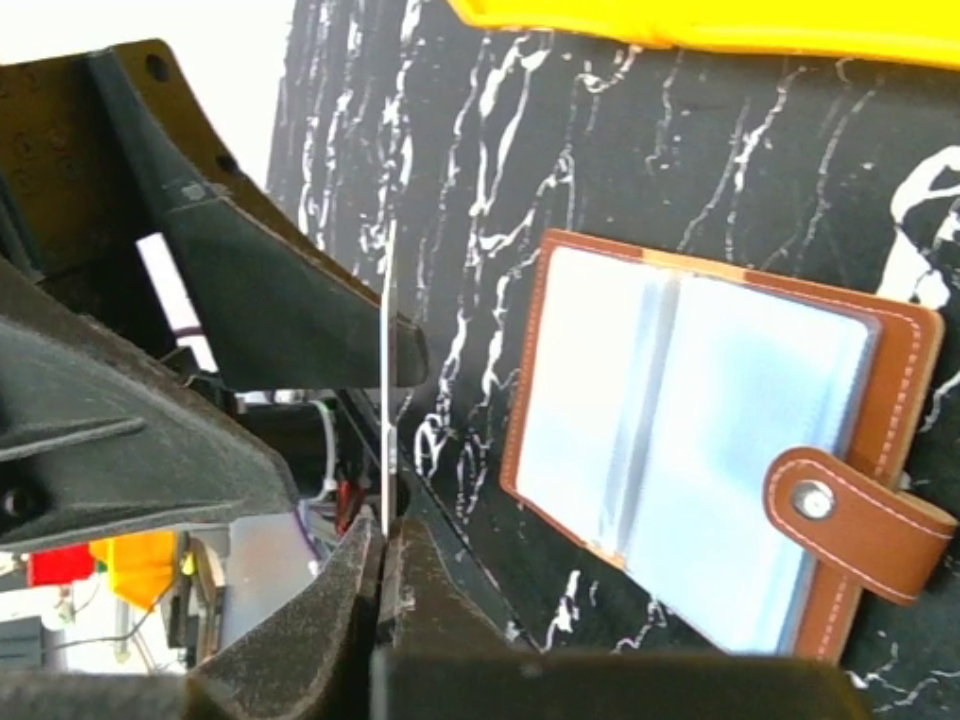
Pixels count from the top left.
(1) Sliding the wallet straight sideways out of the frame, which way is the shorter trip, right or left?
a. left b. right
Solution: b
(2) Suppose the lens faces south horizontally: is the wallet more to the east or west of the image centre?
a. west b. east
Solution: a
